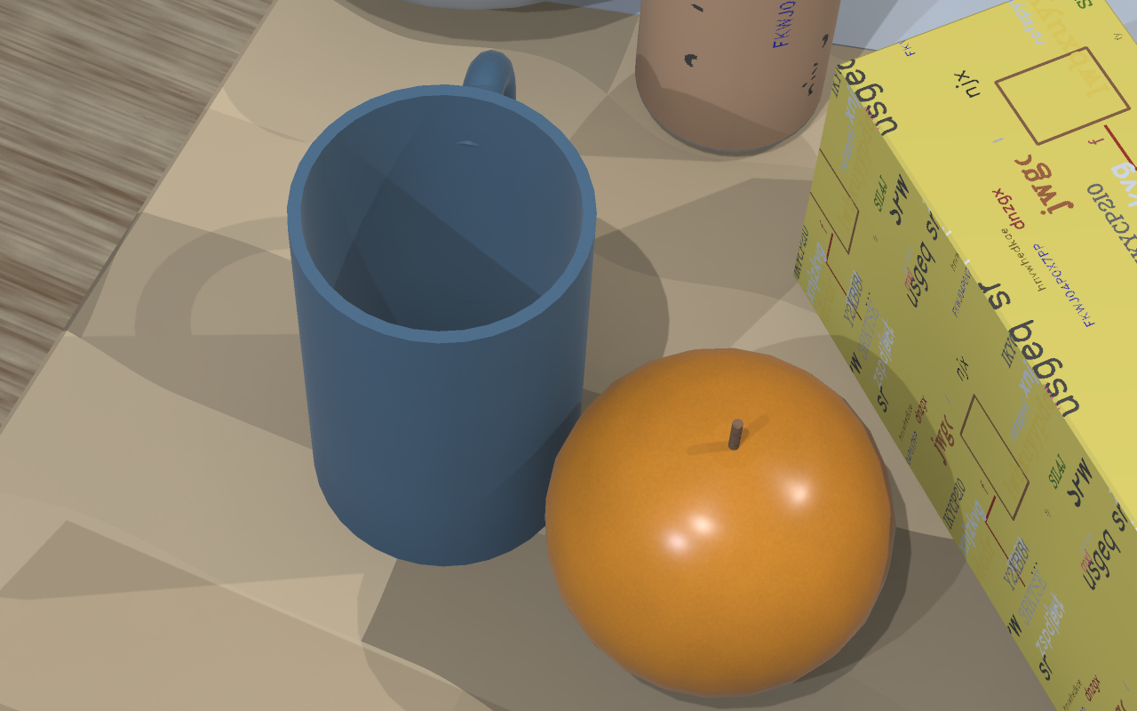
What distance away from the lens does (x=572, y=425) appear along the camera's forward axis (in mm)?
622

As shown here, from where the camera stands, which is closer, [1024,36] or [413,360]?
[413,360]

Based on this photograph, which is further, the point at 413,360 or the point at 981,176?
the point at 981,176

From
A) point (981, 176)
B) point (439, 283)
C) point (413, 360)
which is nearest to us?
point (413, 360)

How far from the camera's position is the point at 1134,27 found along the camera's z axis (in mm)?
735

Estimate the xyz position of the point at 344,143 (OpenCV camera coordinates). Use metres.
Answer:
(-0.051, -0.048, 0.579)

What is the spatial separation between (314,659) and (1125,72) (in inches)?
9.56

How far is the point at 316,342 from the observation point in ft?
1.889

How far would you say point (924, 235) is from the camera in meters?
0.596

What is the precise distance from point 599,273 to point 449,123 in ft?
0.358

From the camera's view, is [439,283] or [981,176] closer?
[981,176]

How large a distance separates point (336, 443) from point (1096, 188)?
18.9 centimetres

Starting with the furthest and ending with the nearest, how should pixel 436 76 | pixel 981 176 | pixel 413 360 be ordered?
pixel 436 76
pixel 981 176
pixel 413 360

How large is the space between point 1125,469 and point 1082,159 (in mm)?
82

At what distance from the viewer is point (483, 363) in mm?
558

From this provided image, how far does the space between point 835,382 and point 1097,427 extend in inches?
4.83

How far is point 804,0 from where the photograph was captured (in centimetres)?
65.1

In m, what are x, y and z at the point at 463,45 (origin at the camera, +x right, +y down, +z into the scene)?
(-0.030, -0.088, 0.725)

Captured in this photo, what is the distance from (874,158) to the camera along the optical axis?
1.992 feet

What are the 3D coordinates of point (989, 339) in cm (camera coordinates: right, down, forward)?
(9.6, -0.4, 58.3)

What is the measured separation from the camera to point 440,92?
0.580 m

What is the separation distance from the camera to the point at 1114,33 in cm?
61.4
